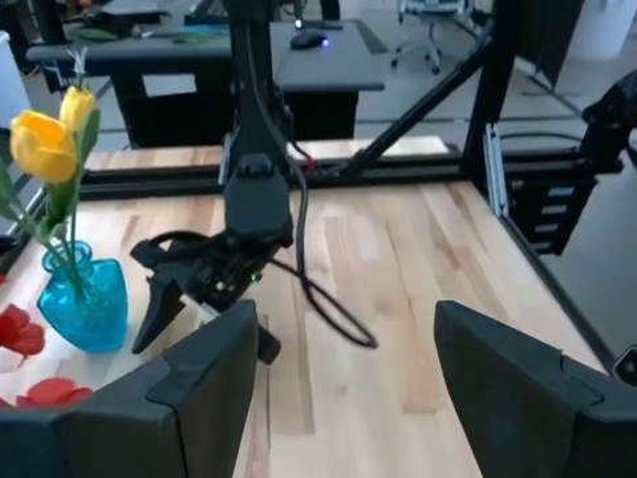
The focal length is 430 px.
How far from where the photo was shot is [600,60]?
152.43 inches

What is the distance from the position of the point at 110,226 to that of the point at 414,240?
46.0 cm

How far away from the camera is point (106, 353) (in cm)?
47.0

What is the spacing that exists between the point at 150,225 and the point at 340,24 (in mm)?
1033

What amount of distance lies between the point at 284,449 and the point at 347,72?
86.2 cm

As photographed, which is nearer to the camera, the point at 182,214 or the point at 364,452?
the point at 364,452

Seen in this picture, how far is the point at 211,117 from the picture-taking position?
3.304 feet

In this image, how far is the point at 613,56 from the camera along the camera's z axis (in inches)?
148.92

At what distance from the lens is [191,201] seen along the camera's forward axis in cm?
70.8

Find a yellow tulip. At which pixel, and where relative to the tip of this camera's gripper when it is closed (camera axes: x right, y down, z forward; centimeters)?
(48, 144), offset (-17.5, -7.9, 15.2)

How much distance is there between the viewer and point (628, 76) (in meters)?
0.70

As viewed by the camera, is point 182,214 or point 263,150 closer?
point 263,150

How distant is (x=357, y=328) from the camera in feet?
1.65

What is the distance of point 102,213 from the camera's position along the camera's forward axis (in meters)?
0.68

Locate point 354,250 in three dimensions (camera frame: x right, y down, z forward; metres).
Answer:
(0.051, 0.016, 0.614)

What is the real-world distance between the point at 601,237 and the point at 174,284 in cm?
217.9

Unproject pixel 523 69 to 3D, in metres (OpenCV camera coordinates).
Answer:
(1.701, -1.405, 3.598)
